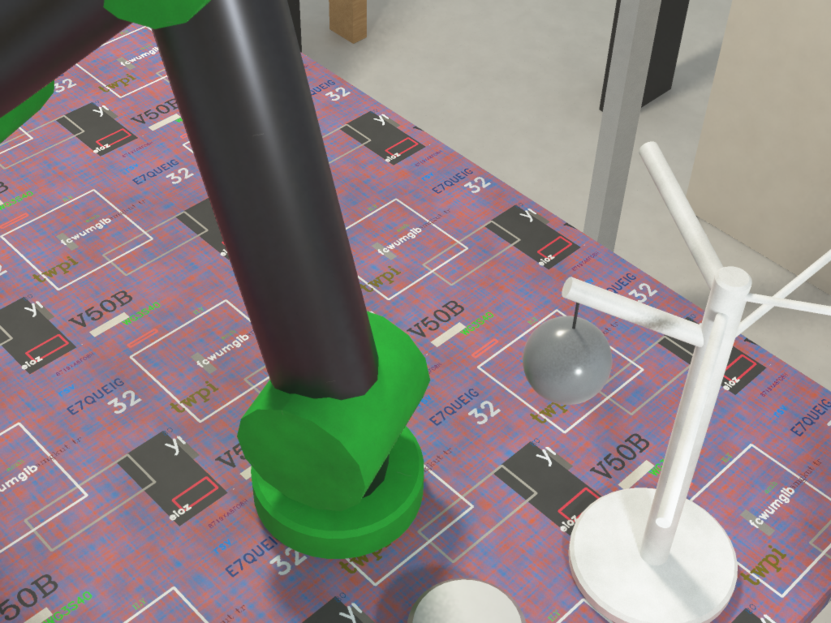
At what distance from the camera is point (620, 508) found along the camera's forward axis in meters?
0.952

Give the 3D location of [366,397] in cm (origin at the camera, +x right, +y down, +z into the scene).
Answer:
(-3.5, 6.1, 85.7)

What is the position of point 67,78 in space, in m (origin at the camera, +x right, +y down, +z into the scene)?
(-0.391, -0.262, 1.368)

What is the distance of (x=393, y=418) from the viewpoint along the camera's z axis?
0.877 metres

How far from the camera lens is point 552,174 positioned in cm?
272.4

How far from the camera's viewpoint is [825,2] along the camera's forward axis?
214.5 cm

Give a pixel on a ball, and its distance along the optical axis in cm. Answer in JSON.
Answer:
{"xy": [567, 360], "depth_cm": 74.7}

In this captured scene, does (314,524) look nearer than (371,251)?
Yes

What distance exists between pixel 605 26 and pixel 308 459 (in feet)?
8.280

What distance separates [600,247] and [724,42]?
1316mm

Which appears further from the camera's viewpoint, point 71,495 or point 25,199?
point 25,199

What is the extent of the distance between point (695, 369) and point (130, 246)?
0.614 meters

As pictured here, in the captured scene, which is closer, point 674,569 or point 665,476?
point 665,476

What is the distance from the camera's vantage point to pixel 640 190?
2.694m

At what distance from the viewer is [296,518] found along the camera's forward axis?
2.992ft

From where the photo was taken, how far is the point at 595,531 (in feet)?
3.070

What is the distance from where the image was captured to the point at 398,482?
3.078 ft

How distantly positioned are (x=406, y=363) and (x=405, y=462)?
99 millimetres
